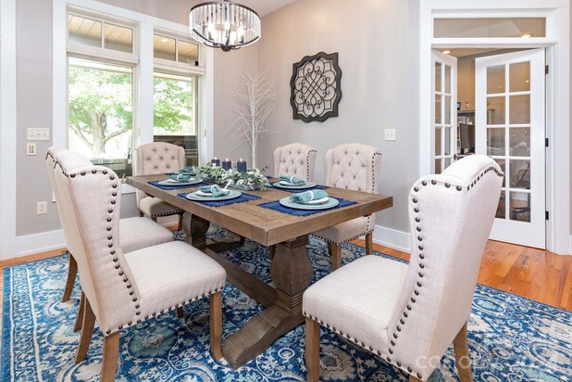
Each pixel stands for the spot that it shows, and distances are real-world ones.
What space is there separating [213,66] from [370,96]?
2.19 m

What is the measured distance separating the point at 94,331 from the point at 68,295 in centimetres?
48

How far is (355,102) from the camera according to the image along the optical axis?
351 cm

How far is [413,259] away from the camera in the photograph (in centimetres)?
90

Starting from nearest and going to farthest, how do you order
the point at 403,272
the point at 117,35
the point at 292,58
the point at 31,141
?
the point at 403,272 < the point at 31,141 < the point at 117,35 < the point at 292,58

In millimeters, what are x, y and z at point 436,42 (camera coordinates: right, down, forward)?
(1448, -1430, 3020)

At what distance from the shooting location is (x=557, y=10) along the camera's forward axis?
289 cm

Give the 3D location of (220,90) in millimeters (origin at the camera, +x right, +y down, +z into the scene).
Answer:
(-912, -1404, 4361)

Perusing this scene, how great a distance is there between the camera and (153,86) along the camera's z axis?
377cm

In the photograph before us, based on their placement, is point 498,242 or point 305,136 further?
point 305,136

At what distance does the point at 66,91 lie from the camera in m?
3.14

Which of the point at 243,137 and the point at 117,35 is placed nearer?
the point at 117,35

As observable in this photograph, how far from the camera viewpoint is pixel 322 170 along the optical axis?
406 cm

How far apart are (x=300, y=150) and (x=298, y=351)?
1862 millimetres

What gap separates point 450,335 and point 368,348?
0.90 feet

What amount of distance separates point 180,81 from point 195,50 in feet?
1.56

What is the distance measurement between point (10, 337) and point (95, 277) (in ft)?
3.66

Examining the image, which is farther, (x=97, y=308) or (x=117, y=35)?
(x=117, y=35)

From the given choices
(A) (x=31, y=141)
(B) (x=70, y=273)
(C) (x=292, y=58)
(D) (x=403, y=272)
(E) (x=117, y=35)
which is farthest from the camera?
(C) (x=292, y=58)

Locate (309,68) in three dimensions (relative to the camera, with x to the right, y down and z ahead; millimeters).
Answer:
(300, -1559, 3974)

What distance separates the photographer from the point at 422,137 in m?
3.09

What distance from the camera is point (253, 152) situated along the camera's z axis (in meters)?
4.49

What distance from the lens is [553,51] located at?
2.95 m
